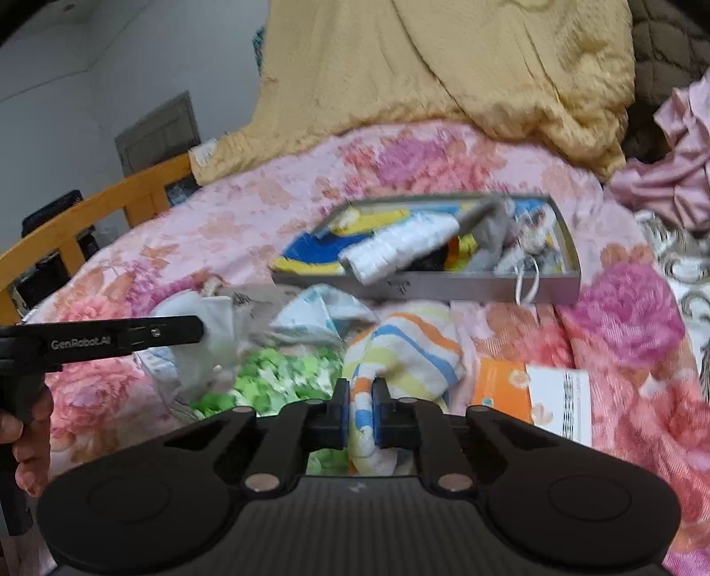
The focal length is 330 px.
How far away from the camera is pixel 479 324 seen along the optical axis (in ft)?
0.92

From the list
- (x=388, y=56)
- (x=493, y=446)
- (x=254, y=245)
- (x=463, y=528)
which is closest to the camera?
(x=463, y=528)

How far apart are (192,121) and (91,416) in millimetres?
1643

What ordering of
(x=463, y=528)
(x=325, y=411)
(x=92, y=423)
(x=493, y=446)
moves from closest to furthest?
(x=463, y=528)
(x=493, y=446)
(x=325, y=411)
(x=92, y=423)

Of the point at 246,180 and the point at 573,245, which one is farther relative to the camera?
the point at 246,180

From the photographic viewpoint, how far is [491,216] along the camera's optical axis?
0.930 ft

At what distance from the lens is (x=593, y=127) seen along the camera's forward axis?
414 mm

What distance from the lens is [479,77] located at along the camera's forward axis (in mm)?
555

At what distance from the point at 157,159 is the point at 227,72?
0.79 m

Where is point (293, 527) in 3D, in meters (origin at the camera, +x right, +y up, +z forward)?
(-0.011, -0.036, 0.044)

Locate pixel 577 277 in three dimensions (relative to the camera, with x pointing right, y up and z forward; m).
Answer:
(0.198, 0.028, 0.251)

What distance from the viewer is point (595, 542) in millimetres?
31

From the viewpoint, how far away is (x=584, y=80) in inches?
15.44

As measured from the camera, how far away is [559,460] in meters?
0.06

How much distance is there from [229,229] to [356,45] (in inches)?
25.43

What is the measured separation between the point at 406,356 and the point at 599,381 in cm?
13.8

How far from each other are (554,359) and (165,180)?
828mm

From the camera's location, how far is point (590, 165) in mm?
463

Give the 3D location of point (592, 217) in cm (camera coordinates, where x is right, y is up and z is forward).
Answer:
(30.6, 11.9, 34.1)

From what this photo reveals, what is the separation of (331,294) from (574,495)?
259mm

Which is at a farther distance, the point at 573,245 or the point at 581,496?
the point at 573,245

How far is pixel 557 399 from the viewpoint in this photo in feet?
0.54

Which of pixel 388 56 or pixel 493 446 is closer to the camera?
pixel 493 446
